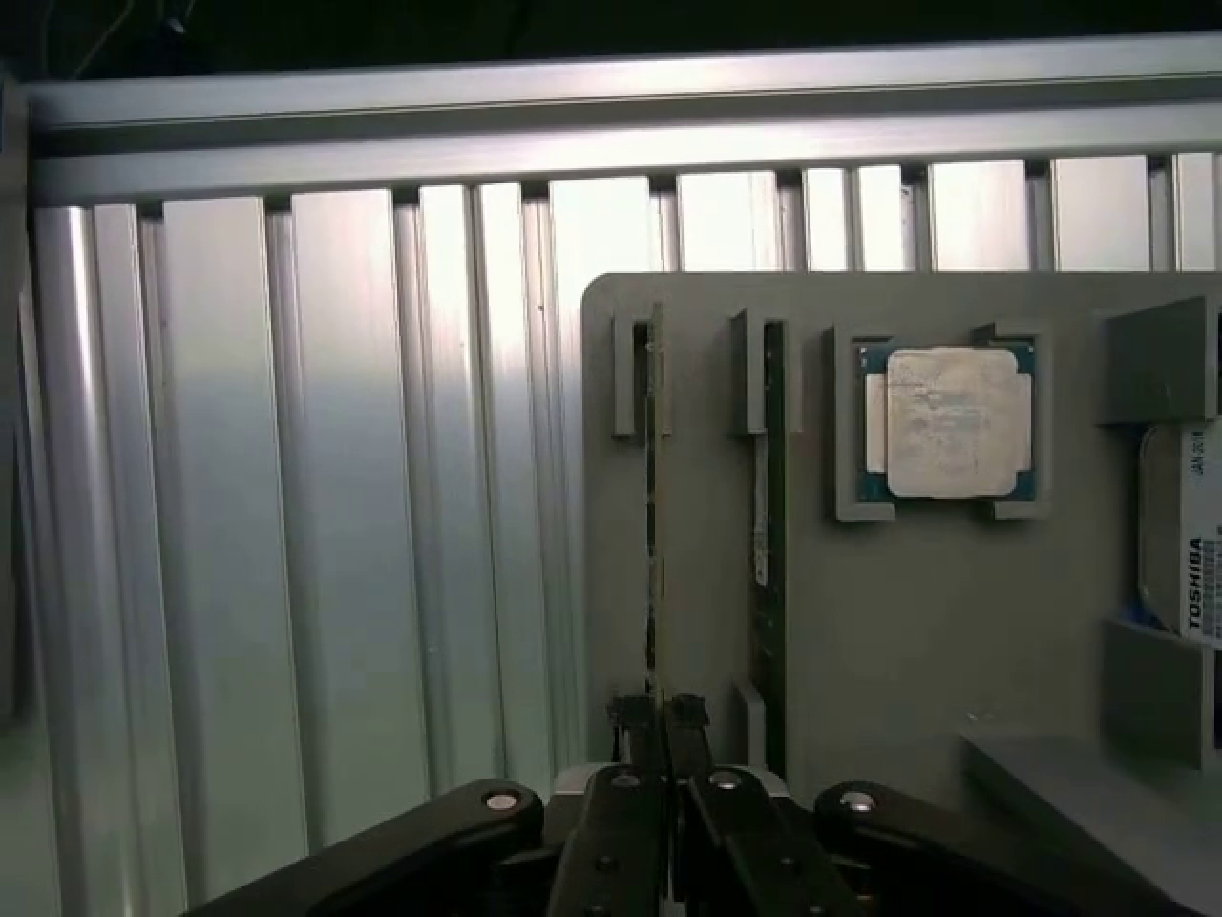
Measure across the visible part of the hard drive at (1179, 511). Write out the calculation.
Actual size ≈ 5.8 cm
Edge pixels: (1179, 426), (1179, 633)
Size in the image = 633 - 426 = 207 px
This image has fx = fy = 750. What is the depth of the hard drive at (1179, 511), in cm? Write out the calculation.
Depth = focal length * actual size / size in the image = 750 * 5.8 / 207 = 21.0 cm
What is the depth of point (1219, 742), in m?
0.196
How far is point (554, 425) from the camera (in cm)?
23.4
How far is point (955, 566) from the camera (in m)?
0.228
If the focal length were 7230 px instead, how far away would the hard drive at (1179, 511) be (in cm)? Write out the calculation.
Depth = focal length * actual size / size in the image = 7230 * 5.8 / 207 = 202.6 cm
